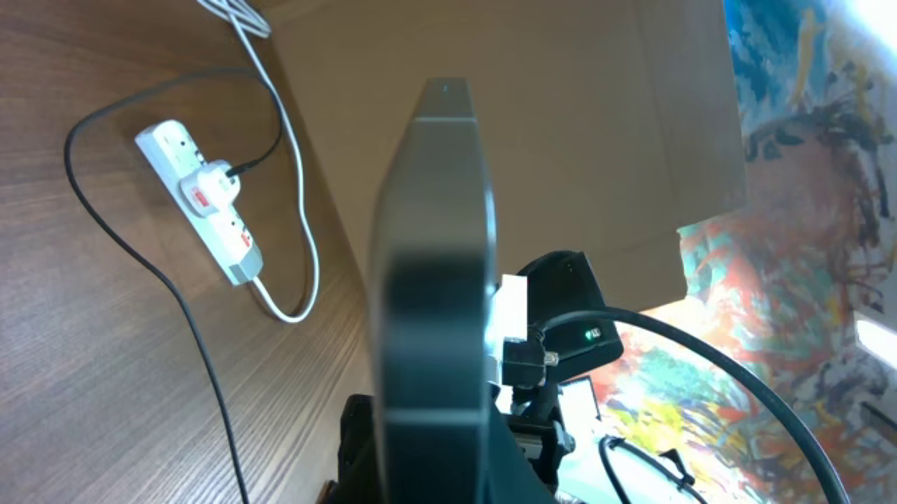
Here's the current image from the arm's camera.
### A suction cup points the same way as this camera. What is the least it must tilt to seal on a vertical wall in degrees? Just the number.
11

